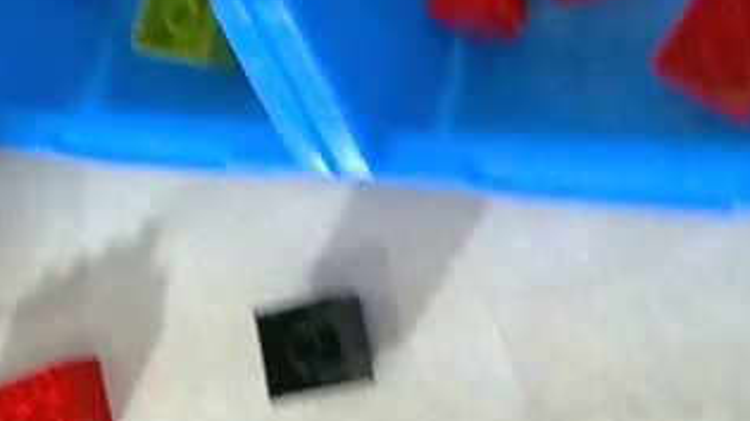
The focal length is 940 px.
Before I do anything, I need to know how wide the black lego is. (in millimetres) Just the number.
36

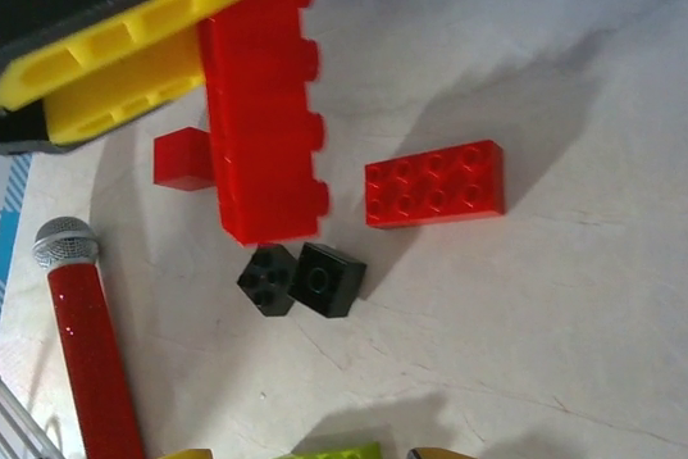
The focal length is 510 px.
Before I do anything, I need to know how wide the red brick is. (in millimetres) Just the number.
33

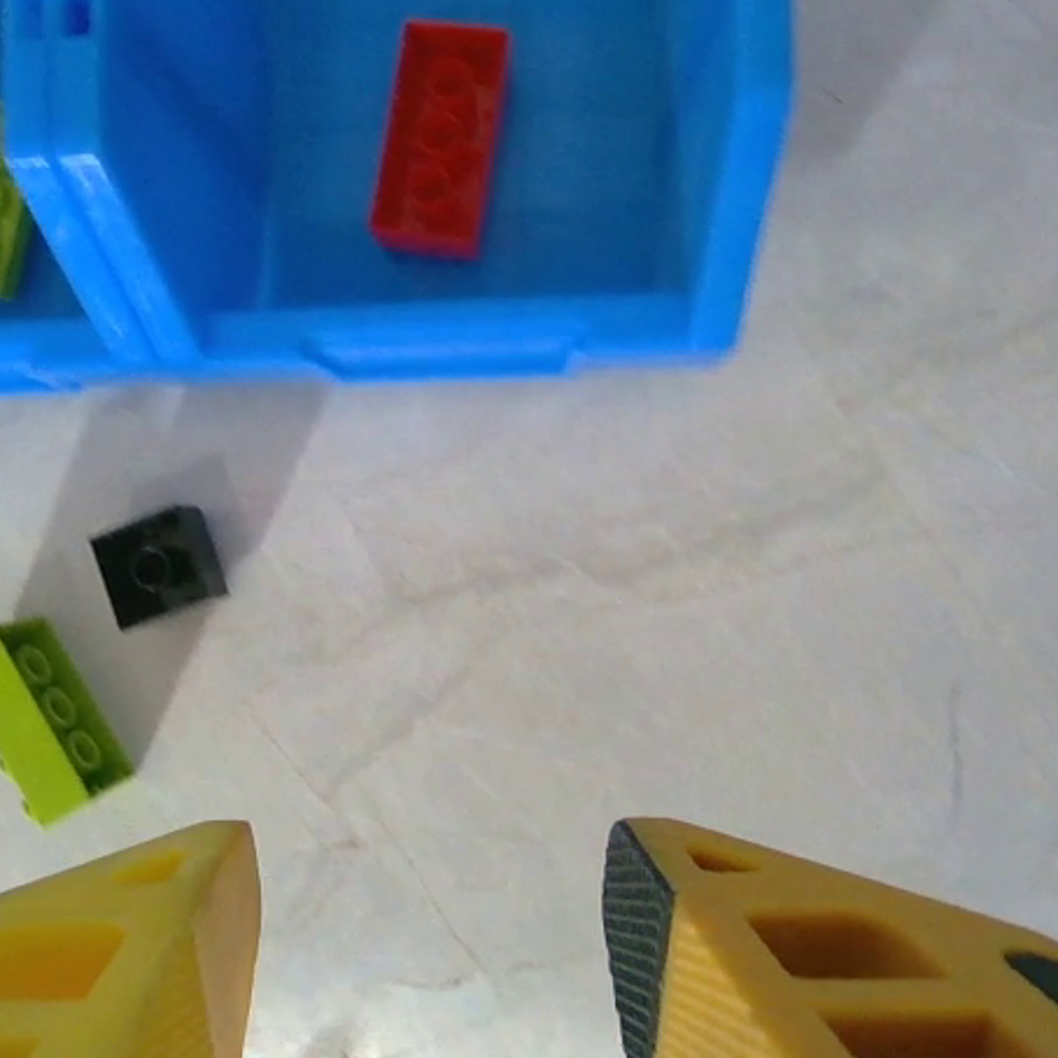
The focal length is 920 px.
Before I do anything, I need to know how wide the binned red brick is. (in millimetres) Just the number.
33

